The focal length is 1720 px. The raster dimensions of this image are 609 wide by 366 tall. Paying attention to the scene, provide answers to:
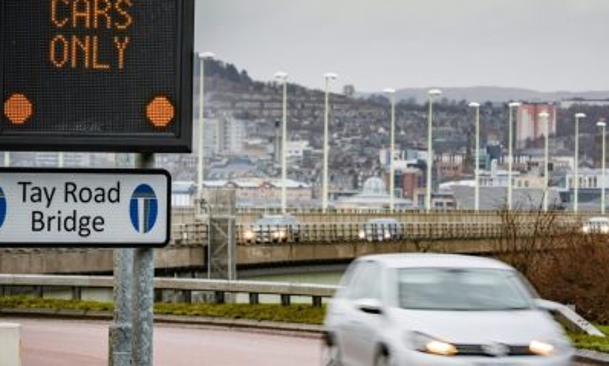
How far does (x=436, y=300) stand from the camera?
18.2 metres

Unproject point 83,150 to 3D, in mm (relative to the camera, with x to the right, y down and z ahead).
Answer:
(-1136, -165, 8845)

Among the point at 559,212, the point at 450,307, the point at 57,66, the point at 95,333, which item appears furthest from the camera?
the point at 559,212

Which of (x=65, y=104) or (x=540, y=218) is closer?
(x=65, y=104)

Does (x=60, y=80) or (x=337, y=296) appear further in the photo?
(x=337, y=296)

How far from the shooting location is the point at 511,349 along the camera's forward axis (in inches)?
674

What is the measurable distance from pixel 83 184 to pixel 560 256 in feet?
103

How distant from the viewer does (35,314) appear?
35.8 m

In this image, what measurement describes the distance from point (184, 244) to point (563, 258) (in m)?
39.9

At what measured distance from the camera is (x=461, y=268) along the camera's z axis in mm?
18769

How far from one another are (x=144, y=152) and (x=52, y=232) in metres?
0.63

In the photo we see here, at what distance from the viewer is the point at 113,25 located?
8.70 m

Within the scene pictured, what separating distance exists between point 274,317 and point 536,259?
11481mm

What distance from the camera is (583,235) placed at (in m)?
41.6

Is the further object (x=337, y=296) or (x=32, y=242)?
(x=337, y=296)

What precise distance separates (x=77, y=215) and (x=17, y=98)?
2.21 ft

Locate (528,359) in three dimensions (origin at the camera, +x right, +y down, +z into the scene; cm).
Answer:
(223, 175, 1705)

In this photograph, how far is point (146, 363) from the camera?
9064 millimetres

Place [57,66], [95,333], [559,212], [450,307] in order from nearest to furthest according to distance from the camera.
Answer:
[57,66] < [450,307] < [95,333] < [559,212]

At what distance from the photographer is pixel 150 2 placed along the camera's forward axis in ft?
28.8

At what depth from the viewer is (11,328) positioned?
14.9m

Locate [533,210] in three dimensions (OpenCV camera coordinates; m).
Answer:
(6.73, 0.81, 50.42)

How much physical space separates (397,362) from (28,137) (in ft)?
30.5
